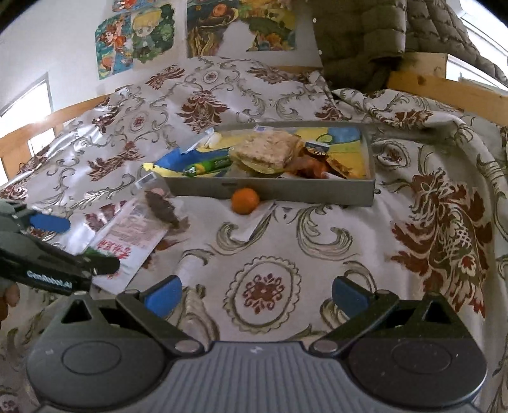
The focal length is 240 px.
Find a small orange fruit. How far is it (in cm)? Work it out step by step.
Pixel: (245, 201)
Edges: (231, 201), (260, 200)
Apparent size = sqrt((260 - 231)**2 + (201 - 200)**2) = 29 px
Real size ~ 3.6 cm
Distance = focal length * real size / apparent size = 240 * 3.6 / 29 = 29.8 cm
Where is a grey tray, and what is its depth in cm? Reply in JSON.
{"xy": [273, 191], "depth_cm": 28.5}
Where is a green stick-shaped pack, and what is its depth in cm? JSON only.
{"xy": [208, 167], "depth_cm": 33.8}
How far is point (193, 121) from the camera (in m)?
0.573
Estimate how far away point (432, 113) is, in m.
0.240
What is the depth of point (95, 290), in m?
0.200
